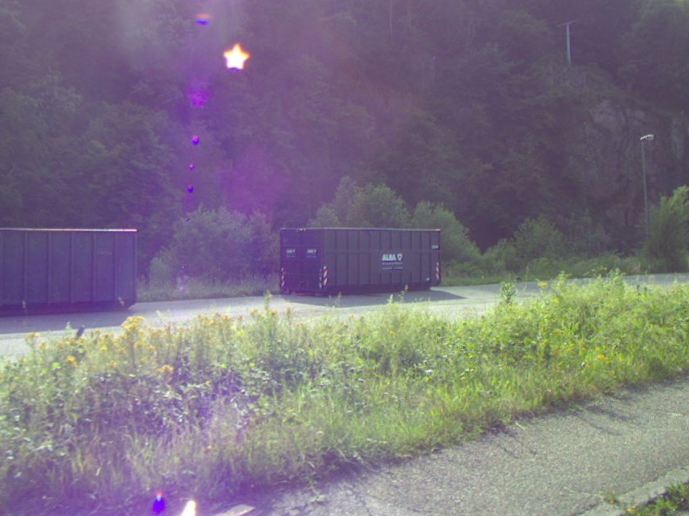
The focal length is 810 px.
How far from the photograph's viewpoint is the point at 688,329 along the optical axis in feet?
33.9

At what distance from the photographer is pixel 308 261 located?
31.8m

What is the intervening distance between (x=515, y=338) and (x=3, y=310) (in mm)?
18245

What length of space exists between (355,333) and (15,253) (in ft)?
56.9

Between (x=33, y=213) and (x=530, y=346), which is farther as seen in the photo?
(x=33, y=213)

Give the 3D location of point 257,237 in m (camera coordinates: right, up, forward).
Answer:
(-5.16, 1.13, 47.27)

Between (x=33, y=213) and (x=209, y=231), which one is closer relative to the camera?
(x=209, y=231)

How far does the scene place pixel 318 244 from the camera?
3153cm

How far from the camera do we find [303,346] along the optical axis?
23.6 feet

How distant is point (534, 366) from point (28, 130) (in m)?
74.1

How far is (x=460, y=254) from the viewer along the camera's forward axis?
55.8m

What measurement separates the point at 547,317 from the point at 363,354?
109 inches

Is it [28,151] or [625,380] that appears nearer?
[625,380]

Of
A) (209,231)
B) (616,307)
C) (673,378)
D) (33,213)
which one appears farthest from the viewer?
(33,213)

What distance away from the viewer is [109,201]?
74001 millimetres

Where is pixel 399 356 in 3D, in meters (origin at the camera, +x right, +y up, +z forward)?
(0.45, -0.85, 7.54)

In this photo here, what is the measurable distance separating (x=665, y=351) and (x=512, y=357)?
5.54ft

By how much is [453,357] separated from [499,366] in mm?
395

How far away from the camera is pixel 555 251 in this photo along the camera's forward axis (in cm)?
6091

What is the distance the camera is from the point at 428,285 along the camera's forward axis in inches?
1447

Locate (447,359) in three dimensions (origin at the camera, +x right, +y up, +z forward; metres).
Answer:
(0.91, -0.89, 7.77)

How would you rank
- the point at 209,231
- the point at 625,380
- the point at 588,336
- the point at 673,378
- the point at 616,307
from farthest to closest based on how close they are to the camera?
the point at 209,231 → the point at 616,307 → the point at 588,336 → the point at 673,378 → the point at 625,380

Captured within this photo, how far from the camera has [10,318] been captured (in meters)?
21.3
